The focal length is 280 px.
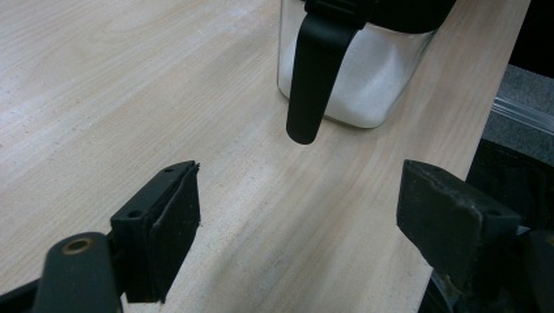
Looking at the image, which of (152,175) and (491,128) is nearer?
(152,175)

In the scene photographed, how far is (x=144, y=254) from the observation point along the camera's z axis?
0.063 metres

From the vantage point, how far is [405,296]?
0.125 meters

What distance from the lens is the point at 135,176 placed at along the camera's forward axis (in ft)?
0.489

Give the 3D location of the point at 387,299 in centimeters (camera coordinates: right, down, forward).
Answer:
(4.8, 6.3, 12.4)

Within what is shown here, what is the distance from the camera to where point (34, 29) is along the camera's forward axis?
0.209 metres

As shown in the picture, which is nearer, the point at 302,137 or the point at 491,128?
the point at 302,137

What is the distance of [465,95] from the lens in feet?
0.633

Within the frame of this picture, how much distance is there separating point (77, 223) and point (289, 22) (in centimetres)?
14.1

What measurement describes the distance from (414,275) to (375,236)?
0.024 m

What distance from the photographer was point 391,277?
129 millimetres

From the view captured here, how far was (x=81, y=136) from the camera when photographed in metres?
0.160

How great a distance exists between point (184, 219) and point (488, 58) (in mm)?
251

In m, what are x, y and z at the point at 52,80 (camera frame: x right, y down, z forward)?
(-0.145, -0.050, 0.182)

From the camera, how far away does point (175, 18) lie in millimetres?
223

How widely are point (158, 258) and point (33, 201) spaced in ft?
0.386

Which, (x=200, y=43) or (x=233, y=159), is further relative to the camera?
(x=200, y=43)
